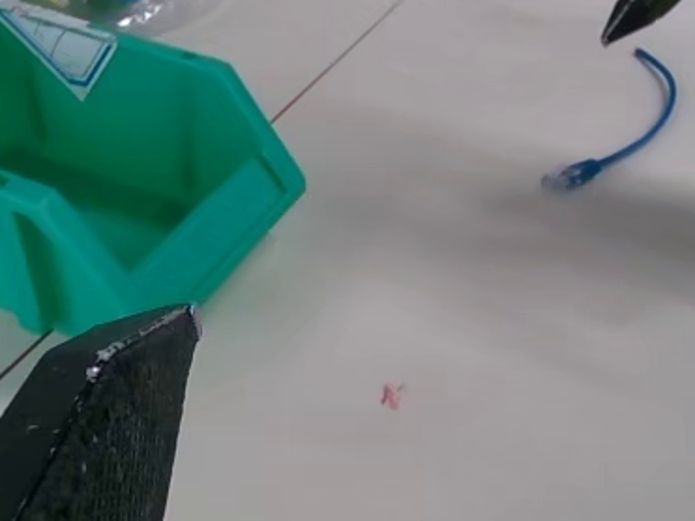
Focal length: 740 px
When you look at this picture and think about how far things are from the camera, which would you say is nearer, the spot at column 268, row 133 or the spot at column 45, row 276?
the spot at column 45, row 276
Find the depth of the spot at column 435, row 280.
approx. 33.3 cm
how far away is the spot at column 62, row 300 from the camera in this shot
approx. 27.4 cm
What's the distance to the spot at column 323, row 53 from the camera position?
approx. 51.3 cm
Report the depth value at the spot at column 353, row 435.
approx. 26.2 cm
